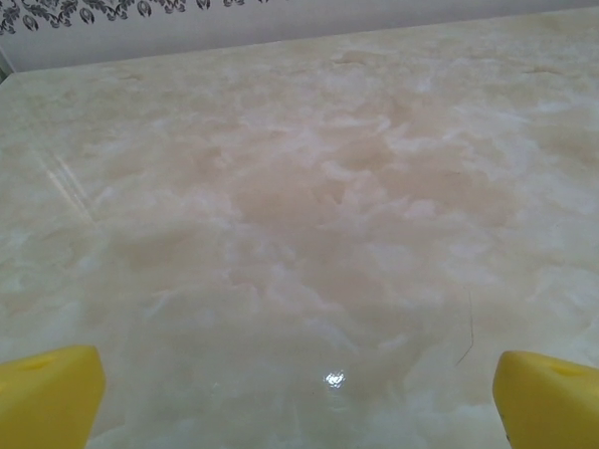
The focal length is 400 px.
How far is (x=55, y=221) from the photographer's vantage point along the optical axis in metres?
0.255

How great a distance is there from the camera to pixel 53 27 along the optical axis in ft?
1.302

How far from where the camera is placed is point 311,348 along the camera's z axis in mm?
180

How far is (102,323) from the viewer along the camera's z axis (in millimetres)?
199

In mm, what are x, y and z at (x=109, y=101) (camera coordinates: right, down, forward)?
(-173, -111, 355)

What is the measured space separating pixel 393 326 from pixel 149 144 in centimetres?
22.6

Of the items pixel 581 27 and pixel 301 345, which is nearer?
pixel 301 345

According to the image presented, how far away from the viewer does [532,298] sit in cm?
18.5

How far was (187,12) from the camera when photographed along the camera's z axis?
392 mm

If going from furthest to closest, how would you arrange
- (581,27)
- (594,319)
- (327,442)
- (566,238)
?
(581,27) → (566,238) → (594,319) → (327,442)

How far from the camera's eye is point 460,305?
18.6 centimetres

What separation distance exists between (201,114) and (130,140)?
0.197ft

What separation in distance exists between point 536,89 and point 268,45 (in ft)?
0.810

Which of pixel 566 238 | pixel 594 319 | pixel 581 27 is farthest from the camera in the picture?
pixel 581 27

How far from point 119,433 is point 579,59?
411 millimetres

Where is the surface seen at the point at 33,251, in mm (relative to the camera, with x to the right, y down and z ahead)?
(-163, 17, 238)

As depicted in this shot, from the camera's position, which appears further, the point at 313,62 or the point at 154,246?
the point at 313,62

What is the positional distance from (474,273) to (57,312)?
21.7cm

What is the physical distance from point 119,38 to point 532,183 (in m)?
0.407

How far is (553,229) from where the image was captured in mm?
211

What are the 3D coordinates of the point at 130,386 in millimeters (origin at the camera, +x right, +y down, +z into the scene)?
(-76, 73, 176)

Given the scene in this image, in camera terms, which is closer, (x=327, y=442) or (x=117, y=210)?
(x=327, y=442)

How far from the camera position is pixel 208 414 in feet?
0.541
